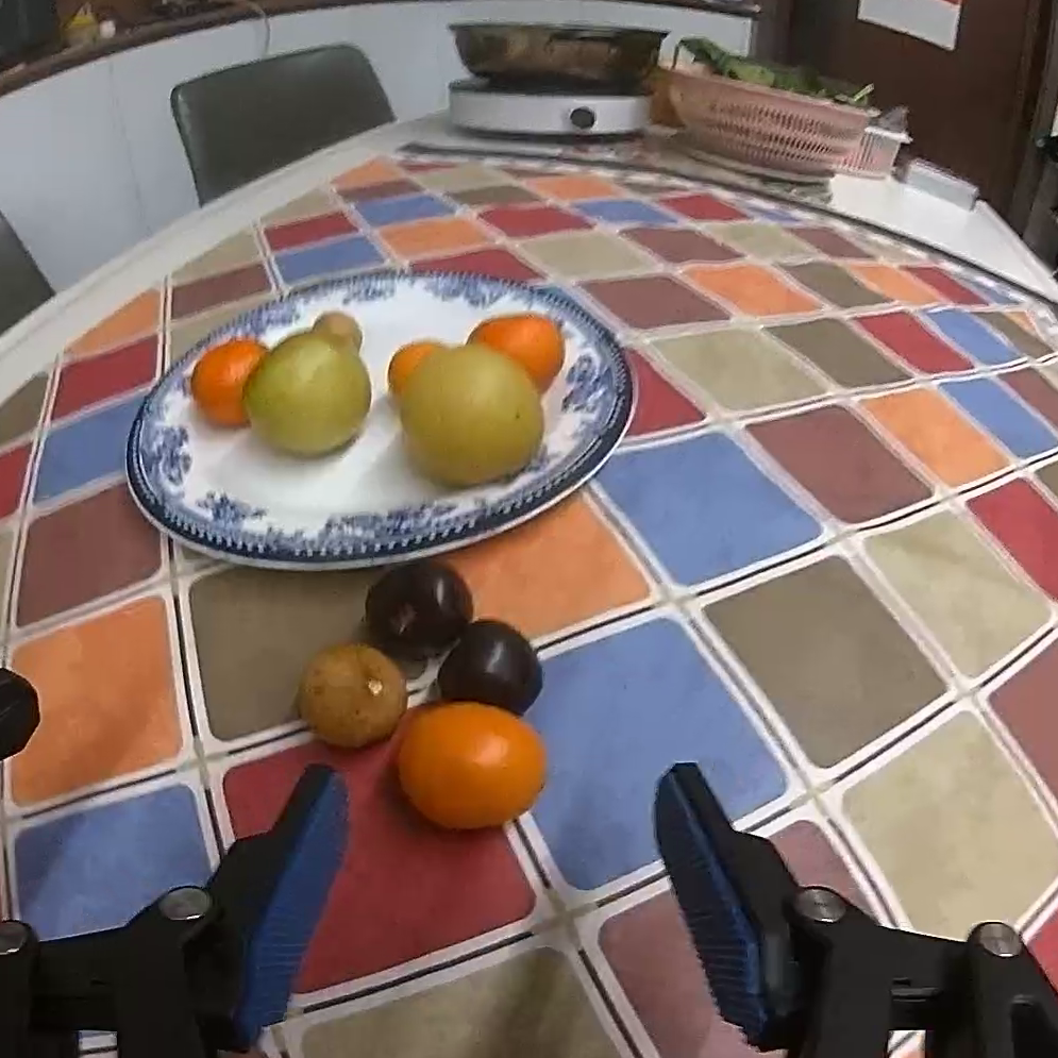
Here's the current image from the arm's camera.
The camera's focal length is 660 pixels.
From this view, does the small brown fruit at (352,695) appear narrower than 1 centimetre? (Y/N)
N

Judging by depth from the camera, is the small brown fruit at (352,695) closer or farther than the small orange fruit at (228,365)?
closer

Using the blue-patterned white plate at (252,504) as the origin, is the small brown fruit at (352,695) up or down along the image's vertical axis?
down

Image-space vertical direction needed to move the small orange fruit at (228,365) onto the small brown fruit at (352,695): up or down?
down

